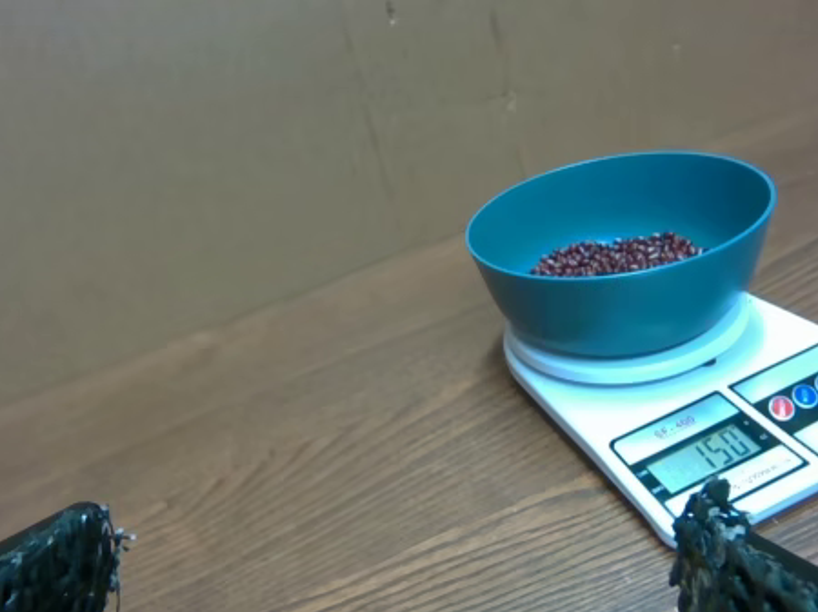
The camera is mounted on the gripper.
**Question:** Work out how far the white rectangular digital kitchen scale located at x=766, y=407 is from the camera's viewpoint. (in m) Answer in a sentence.
**Answer:** In camera coordinates, the white rectangular digital kitchen scale has a depth of 0.291 m.

**Question:** What's the sideways correction so the jaws line up with the round blue bowl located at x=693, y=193? (in m) Answer in a sentence.
**Answer:** To be in line with the round blue bowl, the fingertips should slide 0.187 m right.

**Question:** Sideways move to line up with the white rectangular digital kitchen scale, please. (in m) Answer in a sentence.
**Answer:** I need to move sideways to line up with the white rectangular digital kitchen scale, and the move is 0.181 m right.

**Question:** Work out how far the display located at x=717, y=451 is from the camera's viewpoint. (in m) Answer in a sentence.
**Answer:** The display located at x=717, y=451 is at a depth of 0.280 m.

**Question:** Where is the display located at x=717, y=451 left-right relative to the gripper fingers, and how far? (in m) Answer in a sentence.
**Answer:** To be in line with the display located at x=717, y=451, the fingertips should slide 0.151 m right.

